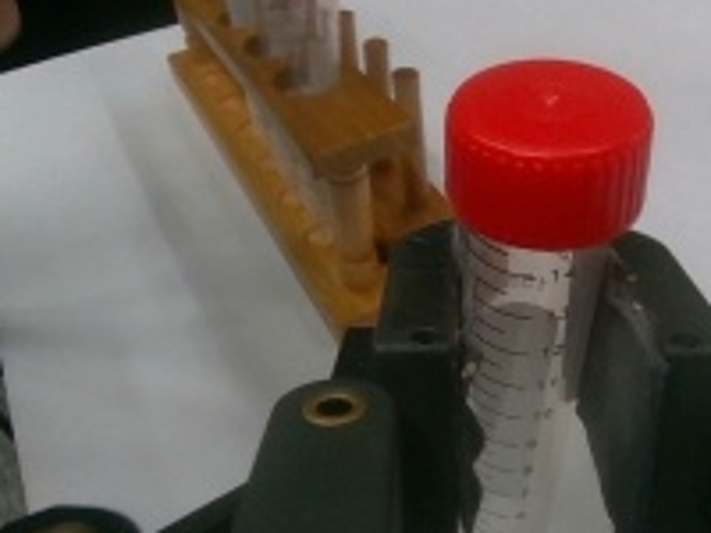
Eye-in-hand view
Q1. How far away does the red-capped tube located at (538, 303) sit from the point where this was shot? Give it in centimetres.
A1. 7.6 centimetres

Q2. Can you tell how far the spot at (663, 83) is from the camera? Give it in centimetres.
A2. 38.6 centimetres

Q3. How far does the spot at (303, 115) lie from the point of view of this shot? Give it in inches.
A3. 9.5 inches

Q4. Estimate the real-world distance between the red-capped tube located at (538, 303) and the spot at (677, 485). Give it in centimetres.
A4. 2.3 centimetres

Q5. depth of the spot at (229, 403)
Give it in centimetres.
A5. 27.2 centimetres

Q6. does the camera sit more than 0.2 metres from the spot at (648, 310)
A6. no

